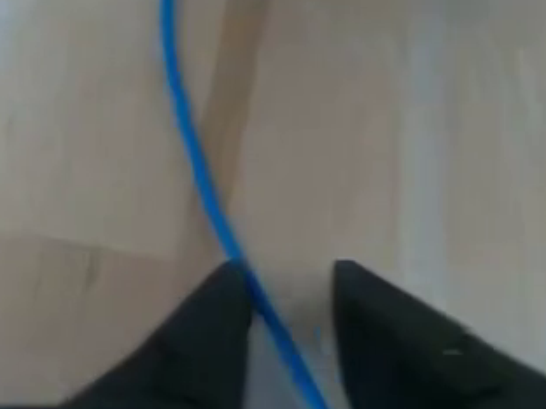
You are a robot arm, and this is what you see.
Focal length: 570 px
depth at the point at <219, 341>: 2.8 inches
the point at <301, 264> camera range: 3.7 inches
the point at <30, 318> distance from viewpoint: 3.3 inches
